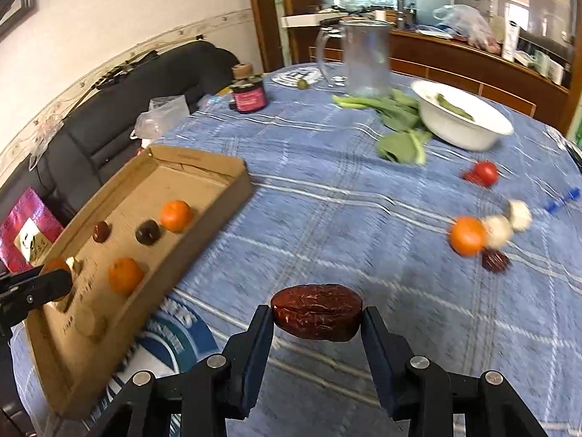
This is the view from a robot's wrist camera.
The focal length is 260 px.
Q1. If the image is read out row by row starting from the top, is the red fruit at (485, 170) reached after the red date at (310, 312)?
A1. no

Q2. Which side of the red date, right or left from the camera's view, can a gripper come in from sideways with no risk of bumping the orange at (175, 215)?
A2. right

Q3. If a sheet were pulled sideways across the picture so it covered the red date before the orange at (175, 215), which side would it come from, left or right?
A3. right

Q4. If someone said the red date is farther from the camera than the red fruit at (485, 170), would they be right or wrong?
A4. wrong

